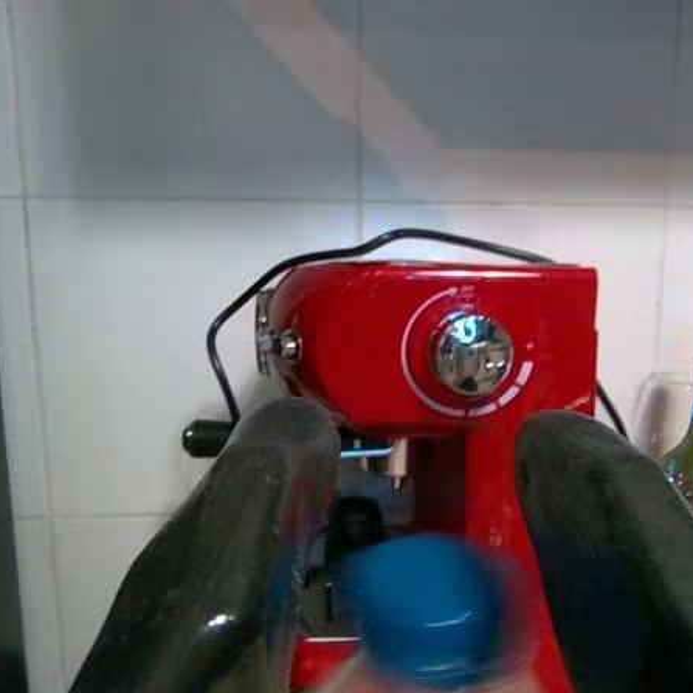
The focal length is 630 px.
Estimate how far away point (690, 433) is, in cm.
53.0
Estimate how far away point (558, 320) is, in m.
0.36
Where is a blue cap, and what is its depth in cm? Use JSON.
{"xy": [425, 596], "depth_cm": 9.5}
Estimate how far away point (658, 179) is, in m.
0.59
